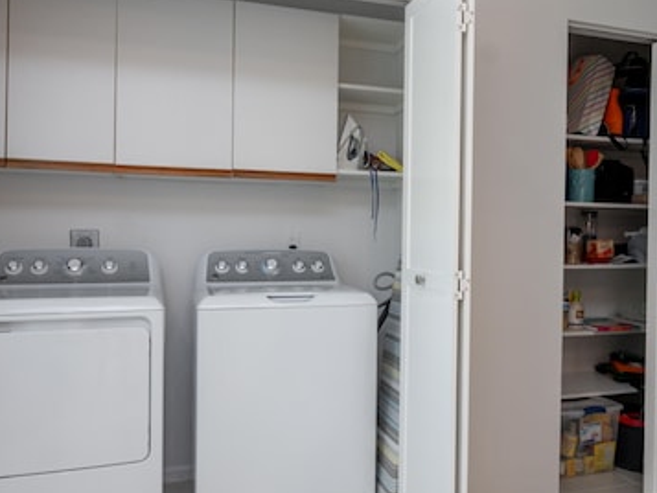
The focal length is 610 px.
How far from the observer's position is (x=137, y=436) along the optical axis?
2.38 metres

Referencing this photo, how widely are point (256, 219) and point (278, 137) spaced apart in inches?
21.0

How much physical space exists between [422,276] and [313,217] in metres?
1.05

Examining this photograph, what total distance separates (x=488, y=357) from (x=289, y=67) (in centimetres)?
154

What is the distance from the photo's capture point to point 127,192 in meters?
3.02

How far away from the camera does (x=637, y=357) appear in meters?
3.39

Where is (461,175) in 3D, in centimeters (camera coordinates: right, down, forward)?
(45, -24, 198)

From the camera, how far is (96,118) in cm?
264

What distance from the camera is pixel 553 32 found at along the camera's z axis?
8.28 ft

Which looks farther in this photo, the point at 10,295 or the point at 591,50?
the point at 591,50

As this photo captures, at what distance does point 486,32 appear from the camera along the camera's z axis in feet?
8.10

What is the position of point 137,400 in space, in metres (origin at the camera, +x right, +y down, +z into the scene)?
(-0.69, 0.56, 2.37)

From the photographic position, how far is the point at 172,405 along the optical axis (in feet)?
10.2

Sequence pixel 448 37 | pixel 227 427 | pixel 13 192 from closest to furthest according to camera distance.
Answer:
1. pixel 448 37
2. pixel 227 427
3. pixel 13 192

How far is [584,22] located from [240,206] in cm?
185

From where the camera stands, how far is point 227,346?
7.93ft

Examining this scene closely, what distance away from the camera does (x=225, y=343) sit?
242 centimetres

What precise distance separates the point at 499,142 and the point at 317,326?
108 centimetres

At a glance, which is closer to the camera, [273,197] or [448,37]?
[448,37]

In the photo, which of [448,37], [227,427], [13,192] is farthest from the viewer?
[13,192]

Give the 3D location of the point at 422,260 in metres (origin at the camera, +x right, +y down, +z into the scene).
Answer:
(0.36, 0.05, 2.28)

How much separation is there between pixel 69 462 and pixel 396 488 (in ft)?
4.00

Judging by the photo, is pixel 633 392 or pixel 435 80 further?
pixel 633 392
